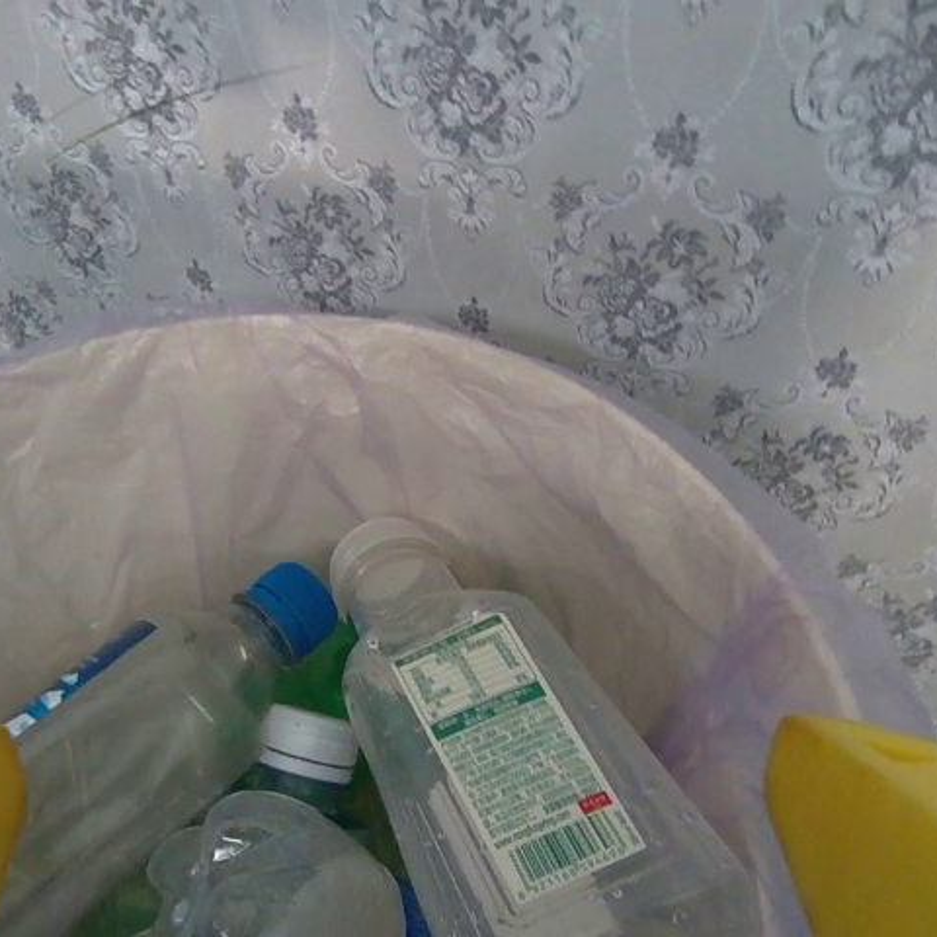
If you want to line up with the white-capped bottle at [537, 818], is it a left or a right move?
Right
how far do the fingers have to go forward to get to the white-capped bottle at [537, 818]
Roughly 3.7 centimeters
